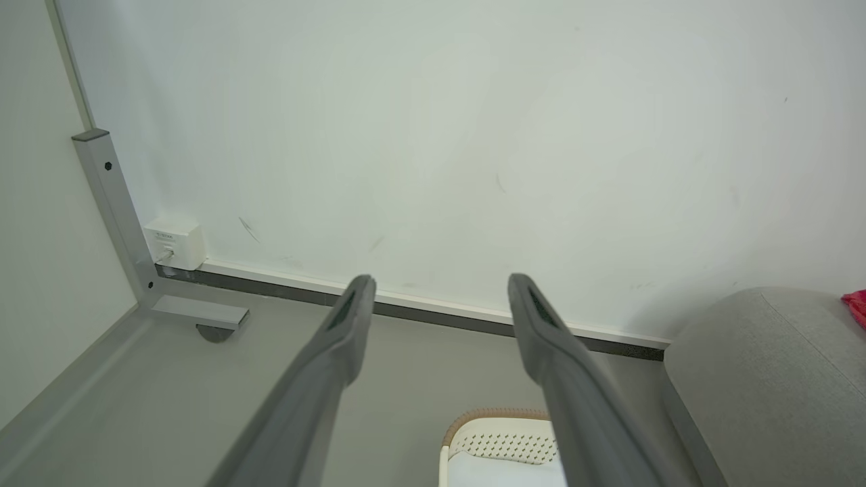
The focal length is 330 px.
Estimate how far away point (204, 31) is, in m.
0.49
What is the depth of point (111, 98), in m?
0.55
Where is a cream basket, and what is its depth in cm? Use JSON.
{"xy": [500, 443], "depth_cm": 49.3}
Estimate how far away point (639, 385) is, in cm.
74.7
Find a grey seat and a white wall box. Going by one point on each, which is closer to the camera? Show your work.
Grey seat: at (764, 371), depth ~ 46.8 cm
White wall box: at (174, 242), depth ~ 65.2 cm
Comparison: 46.8 < 65.2
Closer to the camera: grey seat
